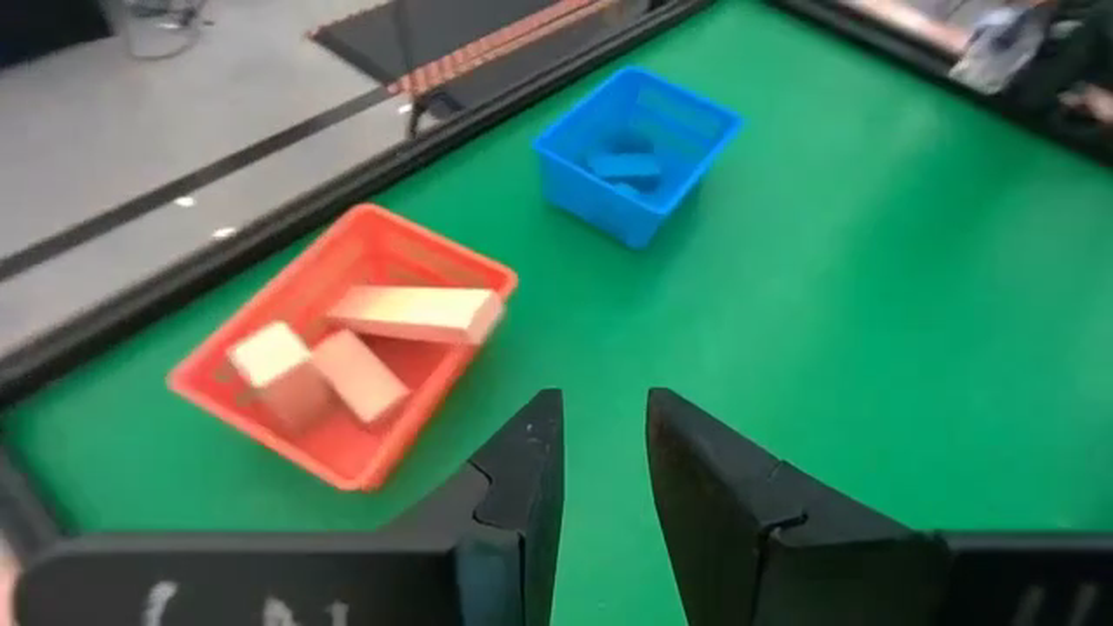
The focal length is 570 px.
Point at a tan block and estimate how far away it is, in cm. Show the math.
Pixel: (369, 388)
Endpoints: (338, 393), (376, 358)
Size in the image = sqrt((376 - 338)^2 + (393 - 358)^2) = 52 px
Actual size: about 2.8 cm
Distance from the camera = focal length * actual size / size in the image = 570 * 2.8 / 52 = 30.7 cm
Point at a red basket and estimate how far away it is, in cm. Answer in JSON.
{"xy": [376, 251], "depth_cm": 36.9}
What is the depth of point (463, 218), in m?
0.432
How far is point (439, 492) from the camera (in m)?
0.066
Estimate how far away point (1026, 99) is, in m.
0.559
